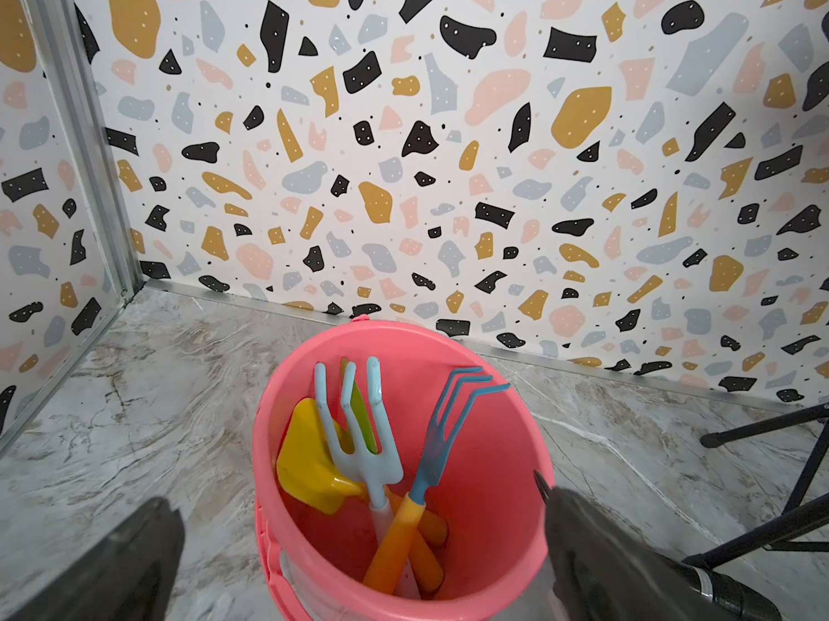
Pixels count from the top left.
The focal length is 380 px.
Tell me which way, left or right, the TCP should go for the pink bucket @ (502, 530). To grasp the pink bucket, the jaws have to slide right.
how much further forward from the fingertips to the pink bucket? The axial distance from the jaws to the pink bucket is 11.2 cm.
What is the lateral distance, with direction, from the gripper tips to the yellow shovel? Centering the tool tip on the yellow shovel calls for a sideways translation of 4.7 cm left.
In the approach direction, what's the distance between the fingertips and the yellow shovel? Measured along the approach axis, the fingertips are short of the yellow shovel by 15.3 cm.
